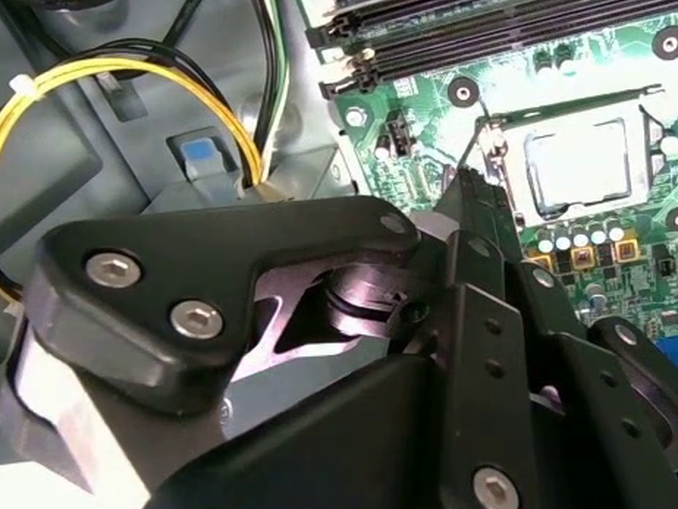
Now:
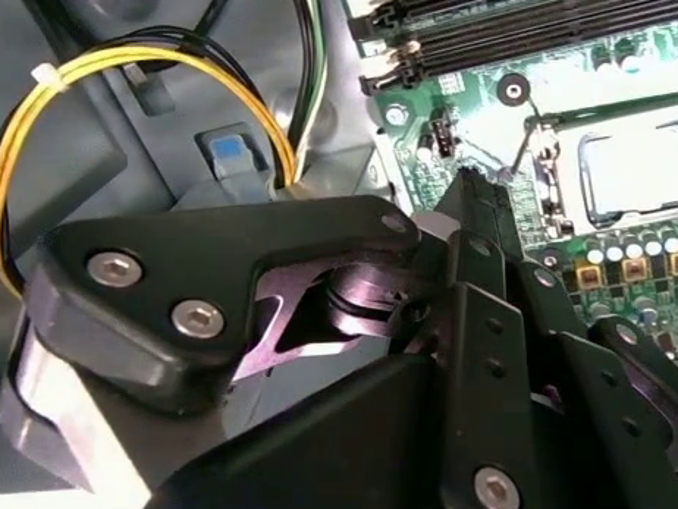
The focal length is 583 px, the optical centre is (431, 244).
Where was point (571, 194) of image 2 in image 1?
[520, 188]
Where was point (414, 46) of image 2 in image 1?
[369, 53]
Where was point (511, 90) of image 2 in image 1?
[461, 92]
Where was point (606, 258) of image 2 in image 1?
[556, 248]
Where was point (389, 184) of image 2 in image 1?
[352, 182]
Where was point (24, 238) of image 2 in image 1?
[5, 238]
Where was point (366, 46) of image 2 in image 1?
[324, 53]
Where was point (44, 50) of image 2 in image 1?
[21, 62]
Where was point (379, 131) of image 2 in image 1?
[340, 132]
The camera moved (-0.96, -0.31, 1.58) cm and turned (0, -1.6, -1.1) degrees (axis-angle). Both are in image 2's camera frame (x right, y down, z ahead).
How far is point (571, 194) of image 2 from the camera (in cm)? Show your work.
Match in image 1: (520, 188)
Lens distortion: small
With the camera's turn undone = (520, 188) rotated by (0, 1.6, 1.1) degrees = (538, 190)
Parallax in x = 538 - 571 = -33 px
Pixels from centre = 538 - 431 = 107 px
Depth = (focal length * move right - pixels from centre * move ahead) / parallax = (583 * (-0.96) - 107 * 1.58) / (-33) = (-559.68 - 169.06) / (-33) = -728.74 / (-33) = 22.1 cm
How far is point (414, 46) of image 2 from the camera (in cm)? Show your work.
Match in image 1: (369, 53)
Lens distortion: small
With the camera's turn undone = (369, 53) rotated by (0, 1.6, 1.1) degrees = (389, 52)
Parallax in x = 389 - 414 = -25 px
Pixels from centre = 389 - 431 = -42 px
Depth = (focal length * move right - pixels from centre * move ahead) / parallax = (583 * (-0.96) - (-42) * 1.58) / (-25) = (-559.68 - (-66.36)) / (-25) = -493.32 / (-25) = 19.7 cm
